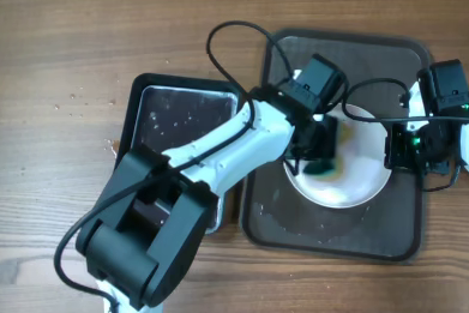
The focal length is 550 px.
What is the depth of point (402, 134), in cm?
82.1
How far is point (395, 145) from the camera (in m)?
0.814
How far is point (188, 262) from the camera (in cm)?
51.4
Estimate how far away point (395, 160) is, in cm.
80.9
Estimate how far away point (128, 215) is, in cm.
50.8
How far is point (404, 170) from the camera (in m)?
0.830
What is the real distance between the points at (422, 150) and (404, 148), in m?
0.041
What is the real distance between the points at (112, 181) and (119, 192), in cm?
1.2
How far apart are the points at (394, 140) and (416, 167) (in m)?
0.052
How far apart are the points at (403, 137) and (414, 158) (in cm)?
3.7
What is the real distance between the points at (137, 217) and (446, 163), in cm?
50.4
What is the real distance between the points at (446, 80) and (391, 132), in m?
0.133
